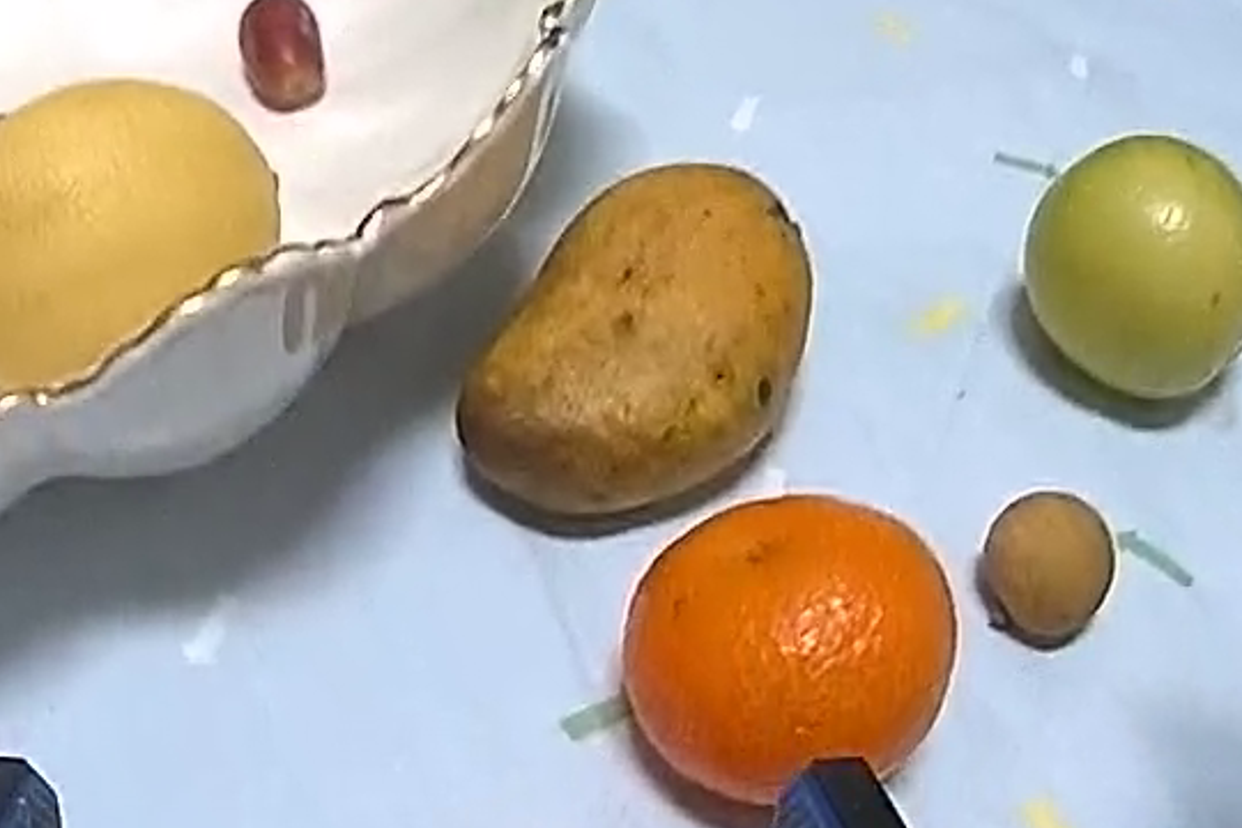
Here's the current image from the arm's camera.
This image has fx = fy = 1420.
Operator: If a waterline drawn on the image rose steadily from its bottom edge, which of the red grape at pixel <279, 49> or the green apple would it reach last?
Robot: The red grape
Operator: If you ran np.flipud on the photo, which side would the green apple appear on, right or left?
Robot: Right
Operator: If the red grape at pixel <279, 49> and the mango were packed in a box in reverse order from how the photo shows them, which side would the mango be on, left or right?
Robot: Left
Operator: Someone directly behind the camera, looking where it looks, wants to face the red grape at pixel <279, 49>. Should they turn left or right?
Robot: Left
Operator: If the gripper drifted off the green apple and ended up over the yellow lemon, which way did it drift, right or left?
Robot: Left
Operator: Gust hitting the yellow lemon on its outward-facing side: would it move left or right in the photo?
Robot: Right
